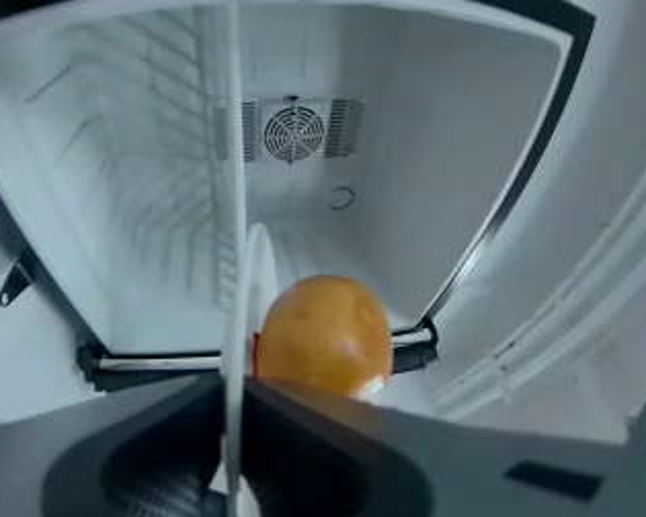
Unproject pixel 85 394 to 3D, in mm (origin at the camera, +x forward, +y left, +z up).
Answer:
(314, 297, -193)

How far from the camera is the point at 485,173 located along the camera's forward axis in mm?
286

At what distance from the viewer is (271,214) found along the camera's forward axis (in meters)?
0.492

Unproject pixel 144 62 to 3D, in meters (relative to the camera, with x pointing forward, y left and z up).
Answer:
(0.262, 0.187, 0.220)

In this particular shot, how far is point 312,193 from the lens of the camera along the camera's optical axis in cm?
48.3

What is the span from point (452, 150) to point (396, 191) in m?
0.114

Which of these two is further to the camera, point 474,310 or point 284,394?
point 474,310

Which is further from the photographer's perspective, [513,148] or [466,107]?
[466,107]

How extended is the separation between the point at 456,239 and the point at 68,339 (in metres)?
0.459

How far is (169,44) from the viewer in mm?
259

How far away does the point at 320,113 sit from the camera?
0.380m

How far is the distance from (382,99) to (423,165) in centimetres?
11.0

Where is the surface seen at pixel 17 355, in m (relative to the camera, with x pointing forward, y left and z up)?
(0.190, 0.268, -0.101)

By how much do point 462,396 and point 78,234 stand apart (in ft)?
9.574

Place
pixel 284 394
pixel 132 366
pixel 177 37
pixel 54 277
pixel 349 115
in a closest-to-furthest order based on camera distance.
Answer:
pixel 284 394
pixel 54 277
pixel 177 37
pixel 132 366
pixel 349 115

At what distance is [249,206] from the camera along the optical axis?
466 mm

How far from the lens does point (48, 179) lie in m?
0.184

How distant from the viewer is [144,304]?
0.372 meters

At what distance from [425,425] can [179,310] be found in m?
0.373

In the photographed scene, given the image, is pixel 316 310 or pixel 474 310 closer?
pixel 316 310

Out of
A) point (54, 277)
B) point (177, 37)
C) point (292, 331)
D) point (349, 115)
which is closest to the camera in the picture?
point (292, 331)

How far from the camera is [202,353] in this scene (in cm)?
36.3

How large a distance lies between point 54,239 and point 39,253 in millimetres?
20
